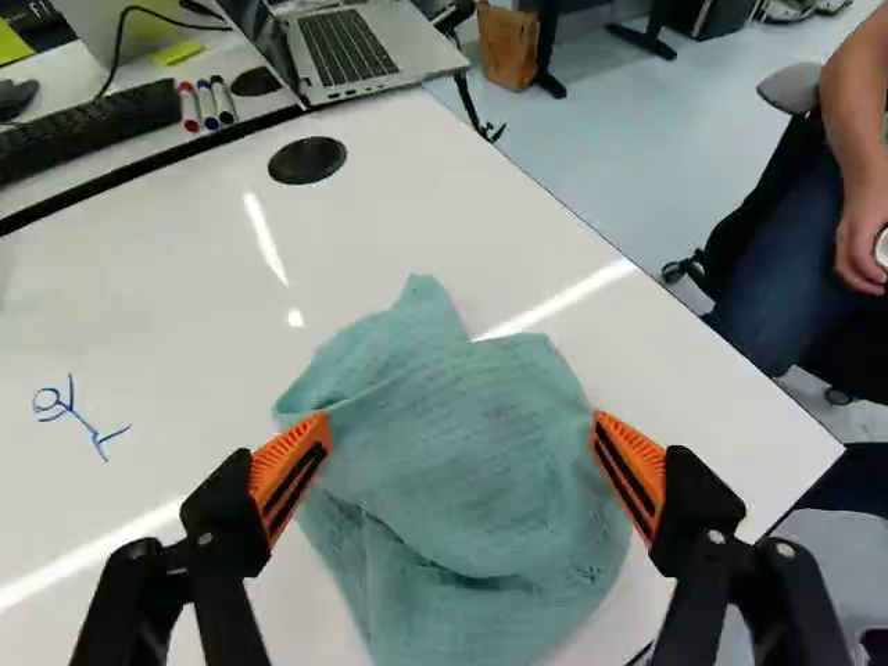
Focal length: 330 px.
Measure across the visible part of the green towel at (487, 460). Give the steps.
Physical span: about 18.0 cm
Opposite edges: (321, 552), (588, 406)
Span in the image = sqrt((588 - 321)^2 + (552 - 406)^2) = 304 px
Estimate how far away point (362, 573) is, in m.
0.183
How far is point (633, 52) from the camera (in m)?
2.112
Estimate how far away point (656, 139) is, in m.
1.642
